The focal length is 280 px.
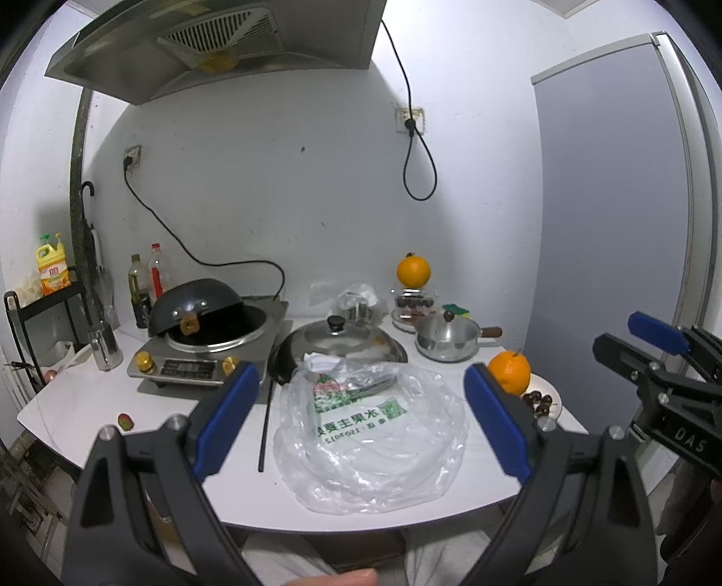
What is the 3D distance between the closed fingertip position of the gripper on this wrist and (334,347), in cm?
46.0

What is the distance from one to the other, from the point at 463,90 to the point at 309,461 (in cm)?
109.0

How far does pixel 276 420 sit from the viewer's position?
0.434 m

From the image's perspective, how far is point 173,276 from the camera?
0.814m

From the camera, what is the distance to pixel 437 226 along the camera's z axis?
0.852 meters

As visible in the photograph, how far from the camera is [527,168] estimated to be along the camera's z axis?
0.811 m

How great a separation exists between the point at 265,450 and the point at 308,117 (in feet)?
2.832

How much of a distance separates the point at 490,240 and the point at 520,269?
0.608 feet

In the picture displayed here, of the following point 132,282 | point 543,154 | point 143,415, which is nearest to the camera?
point 143,415

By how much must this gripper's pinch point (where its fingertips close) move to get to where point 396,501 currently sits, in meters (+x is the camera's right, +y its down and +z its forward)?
(0.047, 0.233, 0.146)

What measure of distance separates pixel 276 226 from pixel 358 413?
1.972 feet

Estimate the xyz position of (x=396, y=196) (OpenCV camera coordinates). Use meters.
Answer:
(0.114, -0.293, 0.817)

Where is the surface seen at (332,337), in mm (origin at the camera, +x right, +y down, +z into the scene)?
(-60, 102, 608)

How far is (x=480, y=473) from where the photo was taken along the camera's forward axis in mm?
310

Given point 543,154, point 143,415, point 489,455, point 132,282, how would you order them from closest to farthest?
point 489,455
point 143,415
point 543,154
point 132,282

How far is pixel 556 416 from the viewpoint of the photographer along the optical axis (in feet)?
1.182

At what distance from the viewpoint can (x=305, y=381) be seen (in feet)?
1.374

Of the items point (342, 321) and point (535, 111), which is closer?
point (342, 321)

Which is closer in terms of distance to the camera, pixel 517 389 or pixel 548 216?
pixel 517 389

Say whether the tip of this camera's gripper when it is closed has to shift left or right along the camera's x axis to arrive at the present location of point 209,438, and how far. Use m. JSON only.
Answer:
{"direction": "left", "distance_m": 0.045}

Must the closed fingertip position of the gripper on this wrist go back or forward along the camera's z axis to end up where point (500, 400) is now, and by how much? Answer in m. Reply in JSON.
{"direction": "back", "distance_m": 0.048}

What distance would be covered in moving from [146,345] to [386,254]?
731 millimetres

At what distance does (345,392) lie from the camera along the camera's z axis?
48.9cm

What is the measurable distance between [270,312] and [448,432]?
531 mm

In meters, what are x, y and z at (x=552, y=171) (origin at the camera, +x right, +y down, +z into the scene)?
(0.529, -0.330, 0.572)

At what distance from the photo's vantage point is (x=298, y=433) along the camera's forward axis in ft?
1.125

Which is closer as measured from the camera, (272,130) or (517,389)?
(517,389)
